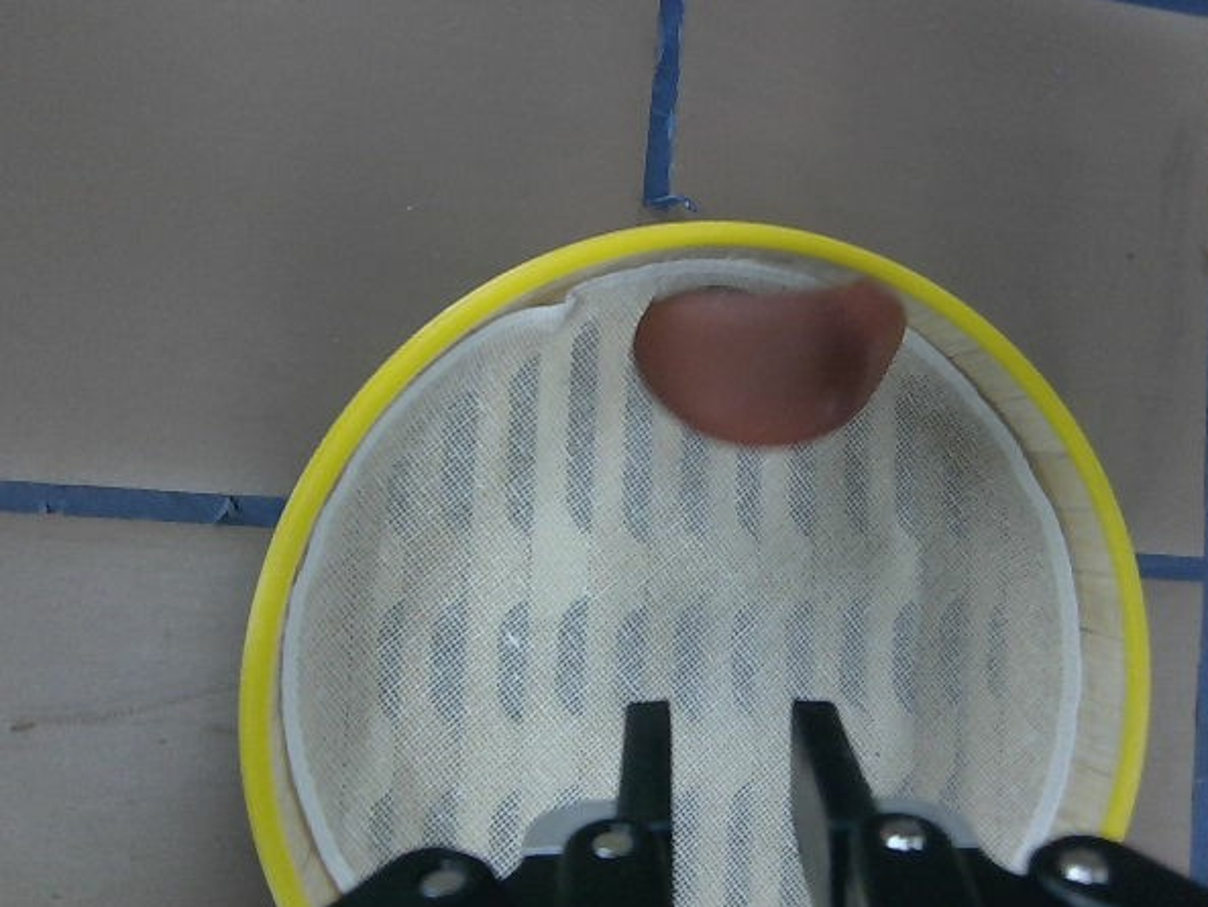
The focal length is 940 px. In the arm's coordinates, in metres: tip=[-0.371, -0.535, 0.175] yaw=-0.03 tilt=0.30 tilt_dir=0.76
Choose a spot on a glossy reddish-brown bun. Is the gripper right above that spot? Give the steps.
Glossy reddish-brown bun: pixel (748, 367)
Where the gripper would land: (603, 649)
Gap right in the picture ≈ 0.034 m
Gap up in the picture ≈ 0.085 m
Picture right, in the arm's axes = (cos(yaw), sin(yaw)) = (cos(-0.03), sin(-0.03)) = (1.000, -0.030)
Picture up, in the arm's axes = (-sin(yaw), cos(yaw)) = (0.030, 1.000)
Move = gap right × picture right + gap up × picture up = 0.034 × (1.000, -0.030) + 0.085 × (0.030, 1.000) = (0.037, 0.084) m
Target = tip + move = (-0.371, -0.535) + (0.037, 0.084) = (-0.334, -0.451) m
Distance to move = √(0.037² + 0.084²) = 0.092 m
Lined up (within 0.02 m)? 0.092 ≥ 0.02, so no
